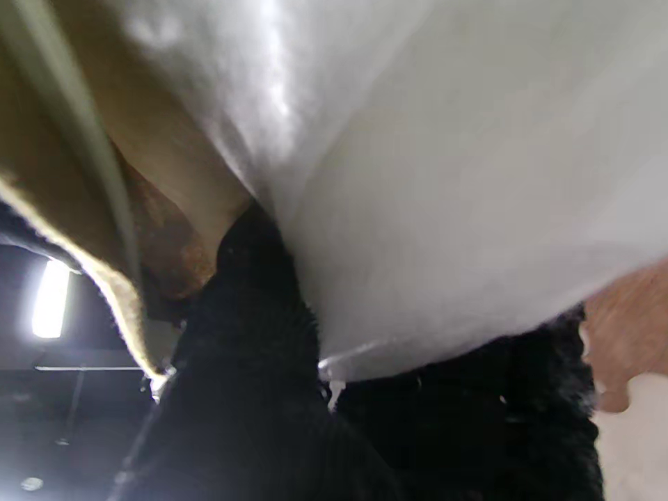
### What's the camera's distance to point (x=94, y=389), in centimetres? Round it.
It's 302 centimetres away.

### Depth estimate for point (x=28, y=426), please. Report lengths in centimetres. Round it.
Approximately 267 centimetres.

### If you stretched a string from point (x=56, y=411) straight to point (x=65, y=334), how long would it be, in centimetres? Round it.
That's roughly 56 centimetres.

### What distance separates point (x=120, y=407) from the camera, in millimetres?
Close to 3082 millimetres.

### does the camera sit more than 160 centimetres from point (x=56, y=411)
Yes.

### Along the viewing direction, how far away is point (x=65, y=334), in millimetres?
It's roughly 3042 millimetres from the lens.

